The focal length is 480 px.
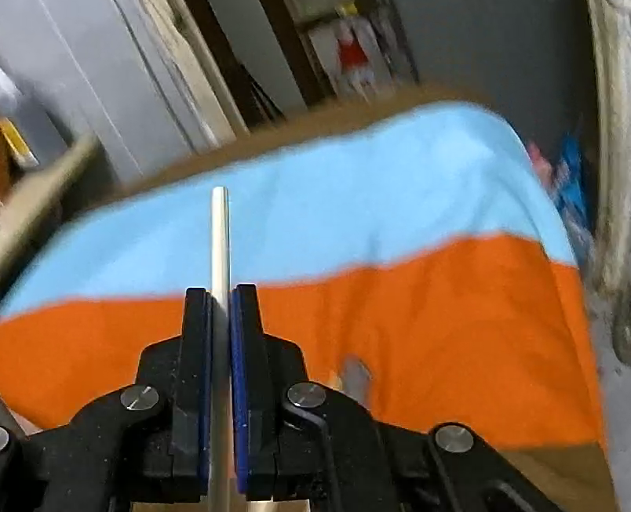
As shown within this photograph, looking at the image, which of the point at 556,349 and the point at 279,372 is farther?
the point at 556,349

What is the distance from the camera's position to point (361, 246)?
1.162 feet

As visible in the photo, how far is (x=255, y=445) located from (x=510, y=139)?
0.384 meters

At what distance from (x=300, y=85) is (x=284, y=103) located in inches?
4.65

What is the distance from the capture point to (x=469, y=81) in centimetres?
106.3

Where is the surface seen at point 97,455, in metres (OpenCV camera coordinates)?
(-0.030, 0.030, 0.061)

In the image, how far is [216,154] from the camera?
0.508 meters

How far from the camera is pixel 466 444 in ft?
0.231

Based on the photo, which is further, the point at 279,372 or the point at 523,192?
the point at 523,192

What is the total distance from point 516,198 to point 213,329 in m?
0.298

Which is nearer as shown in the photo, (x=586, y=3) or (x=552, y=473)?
(x=552, y=473)

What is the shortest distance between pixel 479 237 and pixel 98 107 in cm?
71.2

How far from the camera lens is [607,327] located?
967 mm

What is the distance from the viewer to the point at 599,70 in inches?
27.86

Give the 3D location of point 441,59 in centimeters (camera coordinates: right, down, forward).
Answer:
(30.8, -43.5, 102.8)

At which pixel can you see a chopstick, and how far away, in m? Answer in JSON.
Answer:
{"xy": [220, 247], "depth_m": 0.135}

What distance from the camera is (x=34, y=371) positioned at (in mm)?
357

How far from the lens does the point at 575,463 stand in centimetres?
20.3
